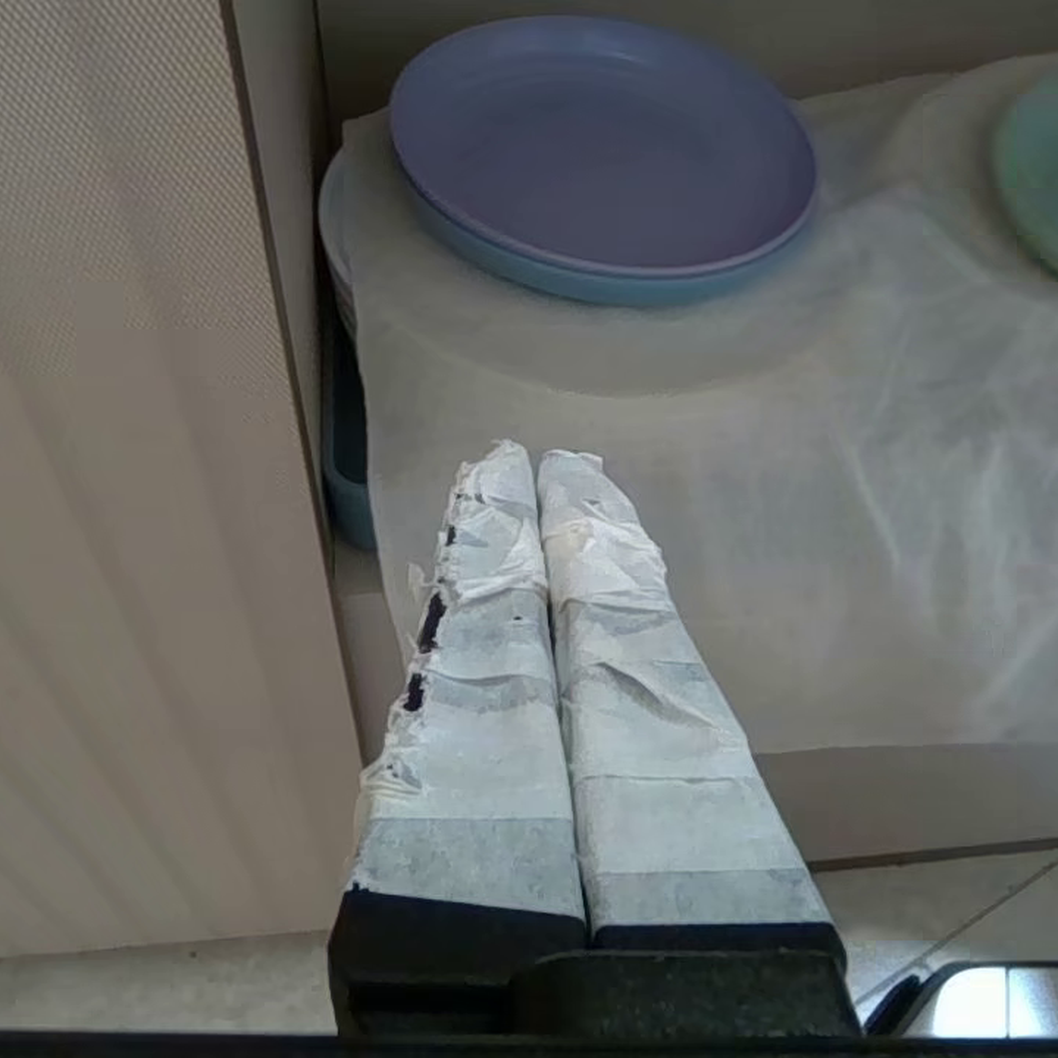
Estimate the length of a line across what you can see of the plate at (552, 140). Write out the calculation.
Real span: about 19.6 cm
Edge pixels: (391, 124), (815, 168)
Span in the image = sqrt((815 - 391)^2 + (168 - 124)^2) = 426 px
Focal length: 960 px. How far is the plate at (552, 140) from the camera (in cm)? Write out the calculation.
Depth = focal length * real span / span in the image = 960 * 19.6 / 426 = 44.2 cm
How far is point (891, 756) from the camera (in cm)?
55.2
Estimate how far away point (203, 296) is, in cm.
26.1
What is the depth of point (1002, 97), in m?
0.50
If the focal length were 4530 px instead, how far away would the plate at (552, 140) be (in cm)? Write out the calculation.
Depth = focal length * real span / span in the image = 4530 * 19.6 / 426 = 208.4 cm
